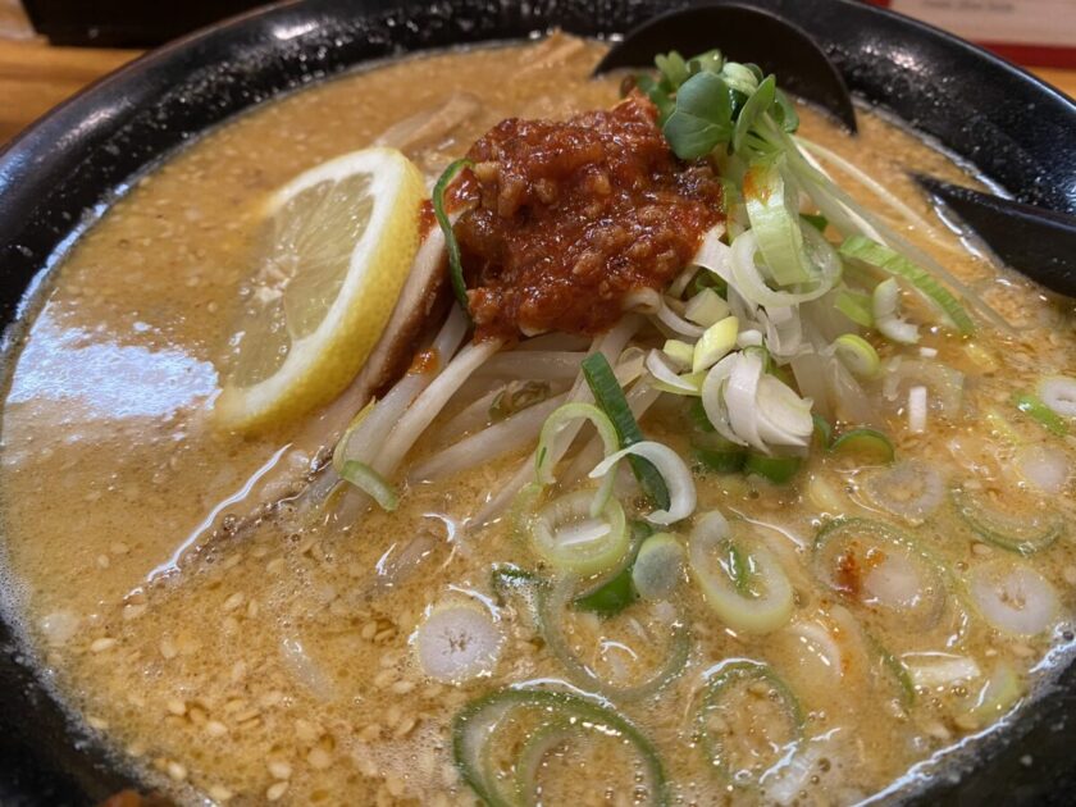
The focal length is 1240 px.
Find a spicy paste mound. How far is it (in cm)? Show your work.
Location: (578, 218)
Opposite edges: (468, 285), (701, 162)
Span in the image = √((701 − 468)² + (285 − 162)²) = 263 px
Physical span ≈ 4.3 cm
Depth = focal length × physical span / span in the image = 1240 × 4.3 / 263 = 20.3 cm
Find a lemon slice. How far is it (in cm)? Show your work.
Location: (320, 285)
Opposite edges: (249, 428), (390, 149)
Span in the image = √((390 − 249)² + (428 − 149)²) = 313 px
Physical span ≈ 5.4 cm
Depth = focal length × physical span / span in the image = 1240 × 5.4 / 313 = 21.4 cm
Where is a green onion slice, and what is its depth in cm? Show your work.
Location: (623, 424)
Opposite edges: (591, 355), (664, 509)
Span in the image = √((664 − 591)² + (509 − 355)²) = 170 px
Physical span ≈ 2.7 cm
Depth = focal length × physical span / span in the image = 1240 × 2.7 / 170 = 19.7 cm
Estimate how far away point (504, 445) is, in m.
0.207
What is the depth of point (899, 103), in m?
0.269
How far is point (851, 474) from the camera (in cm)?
20.1
